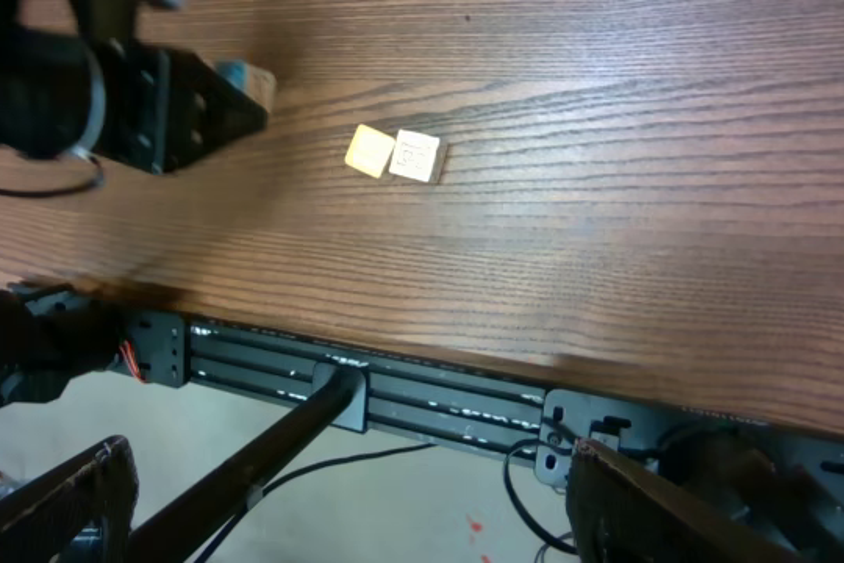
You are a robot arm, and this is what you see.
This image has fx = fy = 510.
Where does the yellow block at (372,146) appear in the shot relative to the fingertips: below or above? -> above
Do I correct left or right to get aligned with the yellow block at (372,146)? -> right
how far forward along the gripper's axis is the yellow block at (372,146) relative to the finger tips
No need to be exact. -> 29 cm
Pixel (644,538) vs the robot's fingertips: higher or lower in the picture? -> lower
